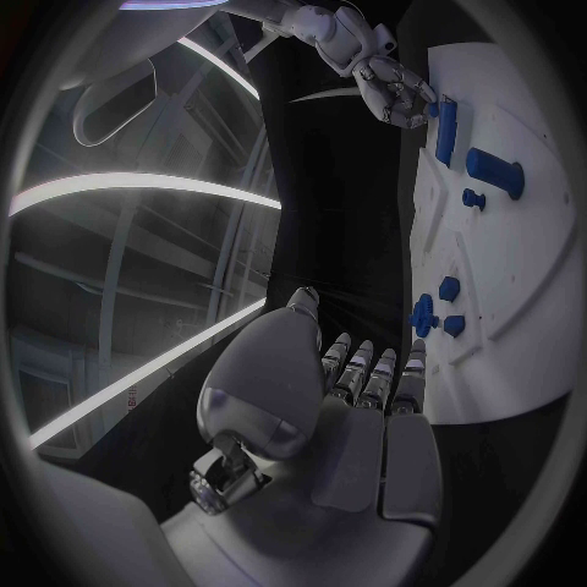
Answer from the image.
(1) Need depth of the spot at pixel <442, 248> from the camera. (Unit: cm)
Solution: The spot at pixel <442, 248> sits about 18.4 centimetres away.
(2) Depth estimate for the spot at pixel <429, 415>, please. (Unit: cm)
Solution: 15.1 centimetres.
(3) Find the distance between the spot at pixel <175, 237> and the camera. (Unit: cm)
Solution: Approximately 180.3 centimetres.
